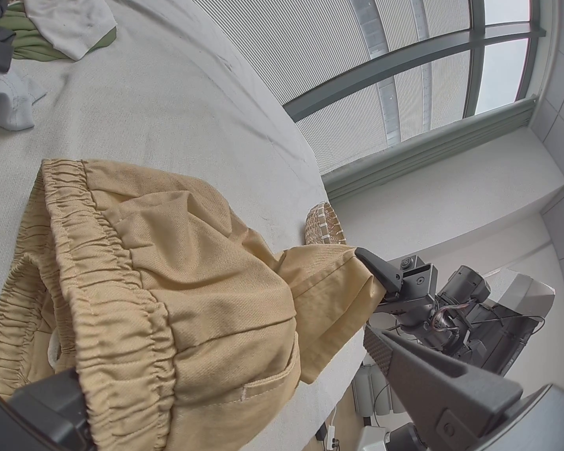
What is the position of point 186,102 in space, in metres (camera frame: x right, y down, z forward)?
(-0.159, -0.211, 0.294)

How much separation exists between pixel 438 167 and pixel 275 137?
191.4 cm

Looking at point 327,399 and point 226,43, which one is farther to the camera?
point 226,43

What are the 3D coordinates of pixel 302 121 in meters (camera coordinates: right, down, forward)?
(0.152, -0.740, 1.367)

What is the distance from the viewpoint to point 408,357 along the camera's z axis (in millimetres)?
57

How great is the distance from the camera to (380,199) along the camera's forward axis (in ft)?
6.319

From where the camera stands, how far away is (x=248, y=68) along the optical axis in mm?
818

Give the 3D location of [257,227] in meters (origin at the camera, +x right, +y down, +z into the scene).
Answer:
(-0.044, 0.003, 0.371)

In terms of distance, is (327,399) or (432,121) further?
(432,121)

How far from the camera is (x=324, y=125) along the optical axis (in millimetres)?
1425

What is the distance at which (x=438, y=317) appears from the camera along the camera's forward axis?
21.5cm

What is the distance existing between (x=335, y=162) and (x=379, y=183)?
54.3 centimetres

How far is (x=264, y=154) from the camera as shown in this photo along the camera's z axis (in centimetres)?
53.5

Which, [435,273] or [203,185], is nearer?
[203,185]

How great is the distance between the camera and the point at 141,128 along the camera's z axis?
0.201 meters

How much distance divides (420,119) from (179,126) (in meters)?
1.933

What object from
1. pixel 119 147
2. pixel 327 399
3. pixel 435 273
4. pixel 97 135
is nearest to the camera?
pixel 97 135

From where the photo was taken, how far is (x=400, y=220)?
1810mm

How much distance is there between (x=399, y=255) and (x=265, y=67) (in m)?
1.832

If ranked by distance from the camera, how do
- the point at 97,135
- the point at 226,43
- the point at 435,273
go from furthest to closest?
the point at 226,43 → the point at 435,273 → the point at 97,135

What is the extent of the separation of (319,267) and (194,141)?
10.20 inches

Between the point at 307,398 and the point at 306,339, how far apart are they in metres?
0.218

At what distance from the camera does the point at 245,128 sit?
1.578 feet
